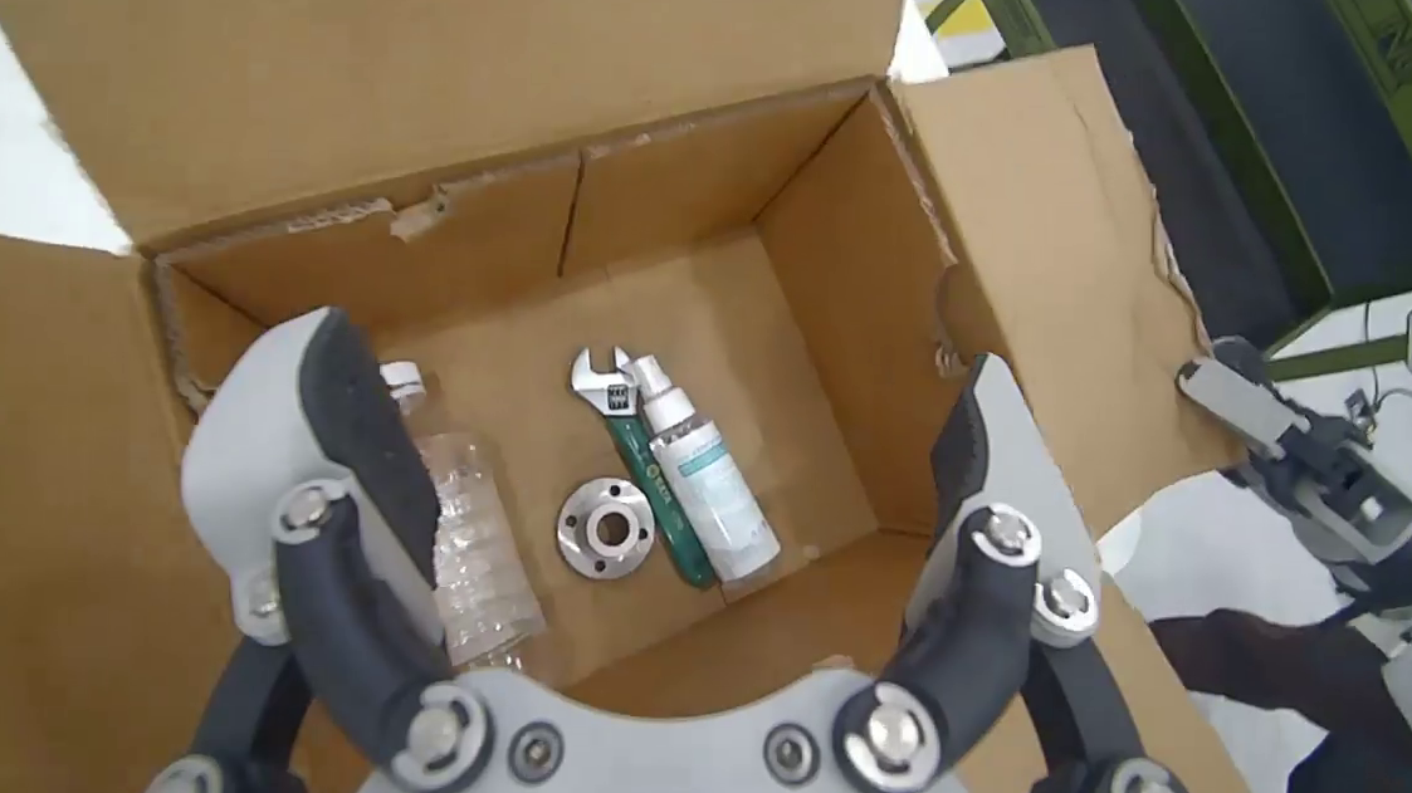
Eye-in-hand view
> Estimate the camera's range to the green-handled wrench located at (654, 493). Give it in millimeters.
~350 millimeters
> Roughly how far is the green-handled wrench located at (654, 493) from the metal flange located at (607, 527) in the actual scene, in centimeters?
~3.3 centimeters
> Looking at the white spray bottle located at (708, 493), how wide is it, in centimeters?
~4.0 centimeters
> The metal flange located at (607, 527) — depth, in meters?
~0.338 meters
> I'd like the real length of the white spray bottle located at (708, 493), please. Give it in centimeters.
~13.5 centimeters
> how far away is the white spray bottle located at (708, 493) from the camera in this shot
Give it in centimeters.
~32.9 centimeters
